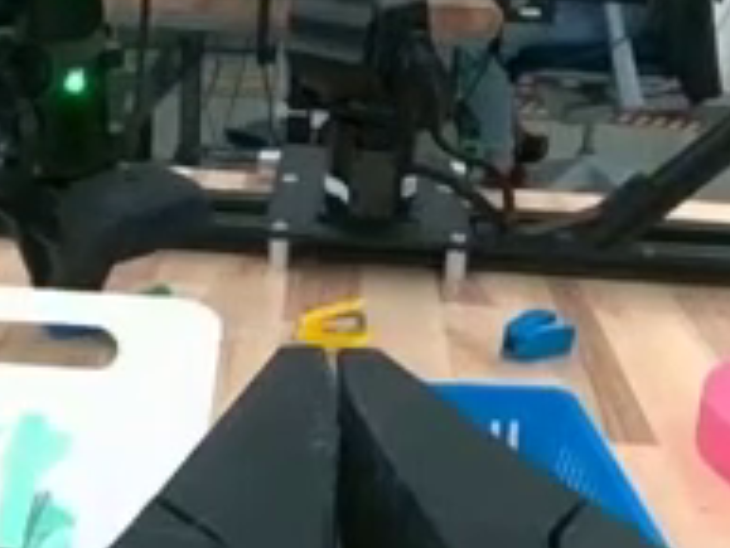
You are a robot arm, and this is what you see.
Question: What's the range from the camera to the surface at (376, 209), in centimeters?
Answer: ~76.8 cm.

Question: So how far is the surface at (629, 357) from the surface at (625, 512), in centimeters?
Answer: ~27.6 cm.

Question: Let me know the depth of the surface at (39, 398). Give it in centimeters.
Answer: ~47.8 cm.

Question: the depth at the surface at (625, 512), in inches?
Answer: ~16.2 in.

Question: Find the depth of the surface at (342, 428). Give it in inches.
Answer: ~3.5 in.

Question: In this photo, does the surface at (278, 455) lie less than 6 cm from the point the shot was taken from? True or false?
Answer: False.

